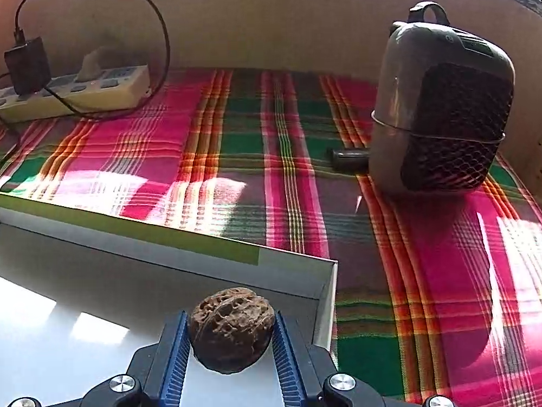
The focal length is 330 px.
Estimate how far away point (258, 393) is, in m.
0.144
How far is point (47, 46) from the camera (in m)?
0.391
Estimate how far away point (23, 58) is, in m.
0.306
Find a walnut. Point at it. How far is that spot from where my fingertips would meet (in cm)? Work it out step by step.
Where the fingertips would meet: at (230, 328), depth ≈ 12.9 cm
Walnut: at (231, 326), depth ≈ 10.5 cm
Forward = object depth - fingertip depth = 10.5 - 12.9 = -2.4 cm
Right of the fingertips ≈ 0.0 cm
Down from the fingertips ≈ -0.7 cm
Distance = √(forward² + right² + down²) = √((-2.4)² + 0.0² + (-0.7)²) = 2.5 cm
